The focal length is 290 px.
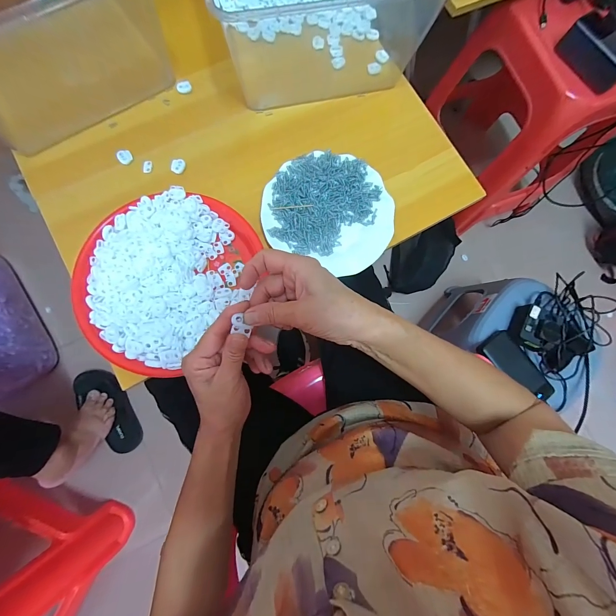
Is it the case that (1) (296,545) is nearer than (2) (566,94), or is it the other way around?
(1) (296,545)

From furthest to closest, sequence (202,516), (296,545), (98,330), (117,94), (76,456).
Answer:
(76,456)
(117,94)
(98,330)
(202,516)
(296,545)

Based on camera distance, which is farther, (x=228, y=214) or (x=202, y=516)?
(x=228, y=214)

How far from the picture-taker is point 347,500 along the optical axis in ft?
0.875

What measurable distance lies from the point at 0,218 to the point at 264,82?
0.837 m

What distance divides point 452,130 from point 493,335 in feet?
2.771

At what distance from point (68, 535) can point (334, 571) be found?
733mm

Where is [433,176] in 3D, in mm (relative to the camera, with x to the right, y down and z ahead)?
(193, -203, 450)

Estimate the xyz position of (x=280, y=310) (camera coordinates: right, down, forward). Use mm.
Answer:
(-25, 2, 259)

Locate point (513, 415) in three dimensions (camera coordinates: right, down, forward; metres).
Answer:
(0.203, 0.107, 0.289)

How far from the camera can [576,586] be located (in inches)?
6.00

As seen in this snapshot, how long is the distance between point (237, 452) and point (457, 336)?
1.774 feet

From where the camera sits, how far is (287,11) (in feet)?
1.529

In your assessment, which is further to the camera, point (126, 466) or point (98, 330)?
point (126, 466)

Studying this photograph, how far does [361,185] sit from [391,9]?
1.016 ft

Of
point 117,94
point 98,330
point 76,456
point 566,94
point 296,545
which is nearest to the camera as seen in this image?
point 296,545

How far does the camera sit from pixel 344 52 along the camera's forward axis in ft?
1.543

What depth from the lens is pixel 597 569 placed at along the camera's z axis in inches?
5.89

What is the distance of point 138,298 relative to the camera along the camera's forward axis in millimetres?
356

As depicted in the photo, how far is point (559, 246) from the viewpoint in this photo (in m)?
0.989

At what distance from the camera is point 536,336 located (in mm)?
571

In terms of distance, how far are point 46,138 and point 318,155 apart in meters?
0.412

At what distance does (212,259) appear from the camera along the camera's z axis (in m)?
0.402
